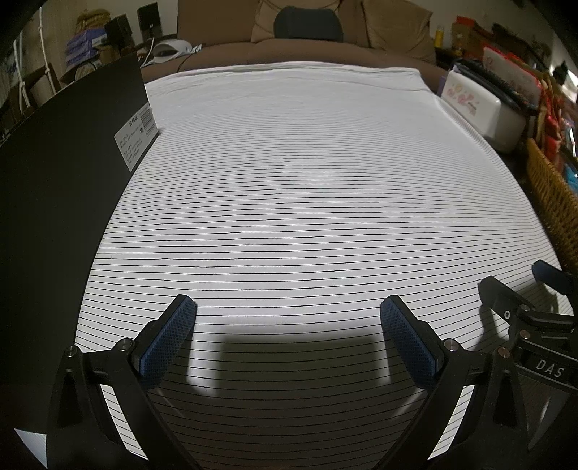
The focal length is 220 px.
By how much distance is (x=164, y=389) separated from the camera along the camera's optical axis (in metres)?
0.083

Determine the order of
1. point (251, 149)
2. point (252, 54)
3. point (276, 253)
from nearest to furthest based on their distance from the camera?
point (276, 253)
point (251, 149)
point (252, 54)

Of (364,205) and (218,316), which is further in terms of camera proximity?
(364,205)

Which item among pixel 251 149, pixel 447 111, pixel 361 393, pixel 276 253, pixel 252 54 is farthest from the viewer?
pixel 252 54

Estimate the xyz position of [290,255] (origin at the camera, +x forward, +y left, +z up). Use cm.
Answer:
(13.2, -0.2, -1.3)

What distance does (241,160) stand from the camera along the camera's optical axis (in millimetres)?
187

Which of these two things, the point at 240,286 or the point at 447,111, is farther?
the point at 447,111

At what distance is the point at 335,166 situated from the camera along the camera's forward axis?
0.182m

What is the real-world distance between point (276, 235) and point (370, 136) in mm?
164

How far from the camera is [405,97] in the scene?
1.042 ft

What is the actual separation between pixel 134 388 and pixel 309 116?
0.280 meters

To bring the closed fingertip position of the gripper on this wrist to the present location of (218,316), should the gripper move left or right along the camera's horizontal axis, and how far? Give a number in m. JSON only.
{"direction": "left", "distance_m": 0.036}

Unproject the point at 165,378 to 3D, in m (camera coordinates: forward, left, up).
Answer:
(0.087, 0.064, -0.077)

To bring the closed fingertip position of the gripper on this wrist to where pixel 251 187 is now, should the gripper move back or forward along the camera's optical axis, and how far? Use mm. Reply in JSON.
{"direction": "forward", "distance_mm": 36}

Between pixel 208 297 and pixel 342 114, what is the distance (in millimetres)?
253

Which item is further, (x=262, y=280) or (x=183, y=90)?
(x=183, y=90)

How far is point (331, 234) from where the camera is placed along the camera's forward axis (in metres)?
0.140

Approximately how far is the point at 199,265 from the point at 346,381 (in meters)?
0.105

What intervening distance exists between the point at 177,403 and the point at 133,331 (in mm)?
50

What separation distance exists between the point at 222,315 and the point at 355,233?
96 millimetres

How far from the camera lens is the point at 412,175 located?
0.584ft

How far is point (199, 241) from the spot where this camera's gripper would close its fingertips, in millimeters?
64

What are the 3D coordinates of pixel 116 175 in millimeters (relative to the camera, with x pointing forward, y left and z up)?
(156, 156, 53)

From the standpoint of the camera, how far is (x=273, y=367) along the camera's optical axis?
9.5 cm

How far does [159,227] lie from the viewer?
5.70 inches

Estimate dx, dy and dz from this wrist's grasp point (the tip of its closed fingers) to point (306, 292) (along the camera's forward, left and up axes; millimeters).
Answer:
(-12, -11, 3)

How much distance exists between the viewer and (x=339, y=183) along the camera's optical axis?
16.9 centimetres
